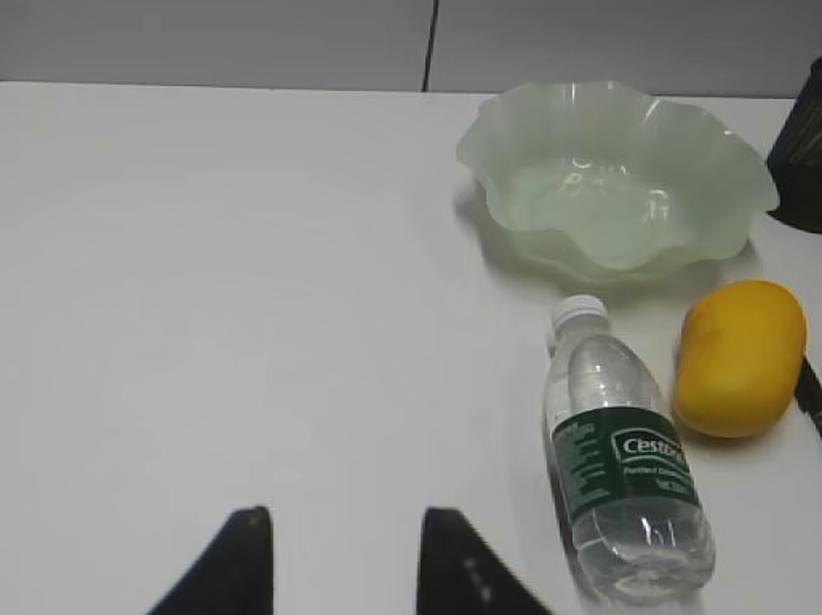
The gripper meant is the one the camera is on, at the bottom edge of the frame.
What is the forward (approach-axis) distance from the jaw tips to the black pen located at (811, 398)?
~32.6 centimeters
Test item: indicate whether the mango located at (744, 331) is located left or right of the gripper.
right
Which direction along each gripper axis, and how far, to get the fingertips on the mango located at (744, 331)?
right 22.5 centimeters / down 6.9 centimeters / forward 31.5 centimeters
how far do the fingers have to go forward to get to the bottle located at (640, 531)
~20.3 centimeters
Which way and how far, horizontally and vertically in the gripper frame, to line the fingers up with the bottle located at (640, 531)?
right 13.6 centimeters / down 12.4 centimeters
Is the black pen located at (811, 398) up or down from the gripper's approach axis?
down
